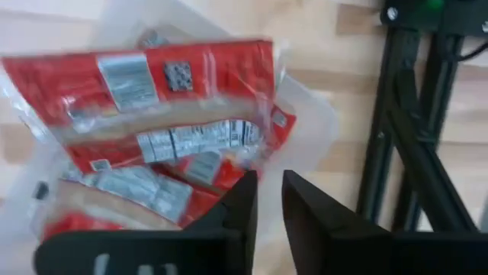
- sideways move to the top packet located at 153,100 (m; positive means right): -0.07
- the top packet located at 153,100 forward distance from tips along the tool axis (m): 0.06
